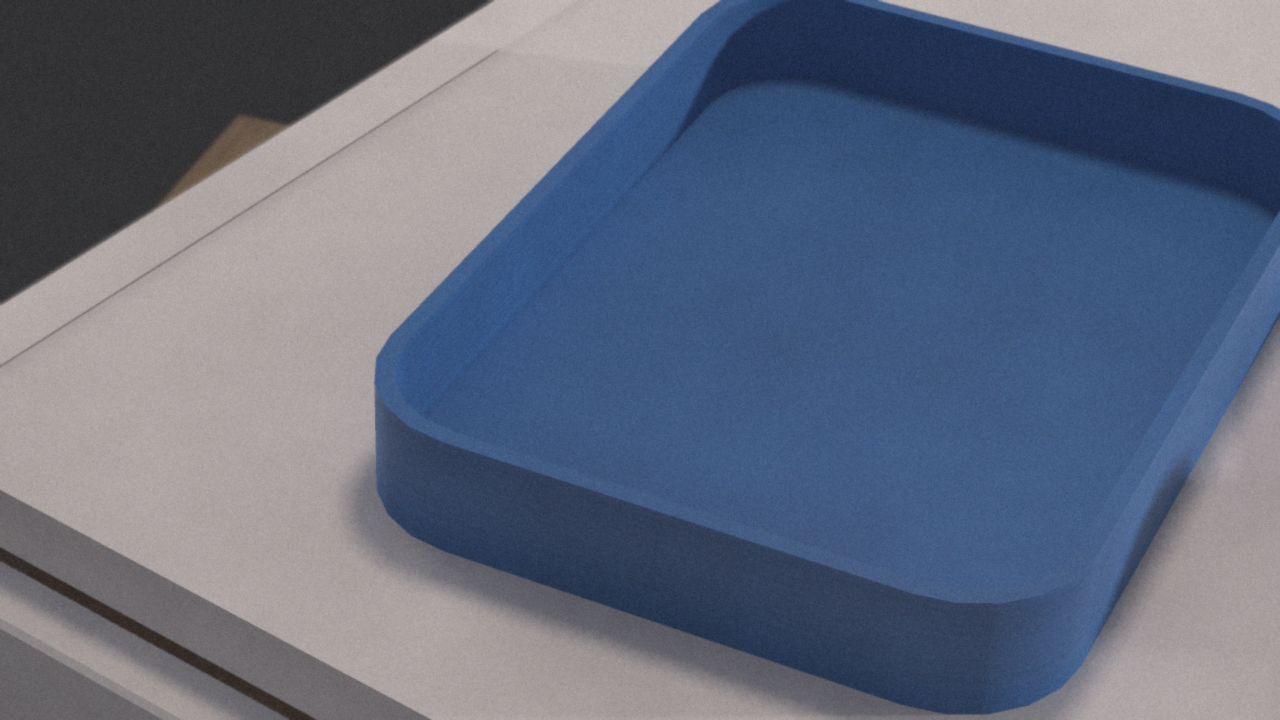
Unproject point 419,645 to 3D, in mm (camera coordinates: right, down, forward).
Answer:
(-33, 43, 483)

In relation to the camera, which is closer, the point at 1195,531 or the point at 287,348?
the point at 1195,531

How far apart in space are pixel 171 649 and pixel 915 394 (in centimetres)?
14.6

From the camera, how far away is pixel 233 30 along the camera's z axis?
2959mm

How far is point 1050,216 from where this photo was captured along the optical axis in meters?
0.580

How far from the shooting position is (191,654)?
0.587 metres

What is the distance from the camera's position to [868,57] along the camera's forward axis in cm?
60.9

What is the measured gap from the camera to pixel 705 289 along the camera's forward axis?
55.7 centimetres

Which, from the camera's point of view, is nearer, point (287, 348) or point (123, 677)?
point (123, 677)

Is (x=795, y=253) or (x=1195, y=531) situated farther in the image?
(x=795, y=253)

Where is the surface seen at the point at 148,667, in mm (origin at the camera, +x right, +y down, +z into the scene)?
(-76, 48, 499)

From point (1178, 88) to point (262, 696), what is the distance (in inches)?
8.00

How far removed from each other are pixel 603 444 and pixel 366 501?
0.040m

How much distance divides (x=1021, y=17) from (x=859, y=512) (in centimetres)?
17.1

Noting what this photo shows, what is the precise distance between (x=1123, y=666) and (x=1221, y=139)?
0.136 m

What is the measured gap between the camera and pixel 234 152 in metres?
2.276

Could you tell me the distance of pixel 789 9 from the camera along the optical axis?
1.994 feet

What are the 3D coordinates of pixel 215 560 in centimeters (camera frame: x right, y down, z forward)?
(-6.6, 3.1, 49.8)

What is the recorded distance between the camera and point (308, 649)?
482mm

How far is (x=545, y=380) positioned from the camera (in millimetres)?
534

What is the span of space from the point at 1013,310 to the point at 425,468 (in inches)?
4.63

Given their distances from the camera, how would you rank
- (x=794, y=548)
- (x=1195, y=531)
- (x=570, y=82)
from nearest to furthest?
(x=794, y=548), (x=1195, y=531), (x=570, y=82)

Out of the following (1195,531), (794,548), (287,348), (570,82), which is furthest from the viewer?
(570,82)
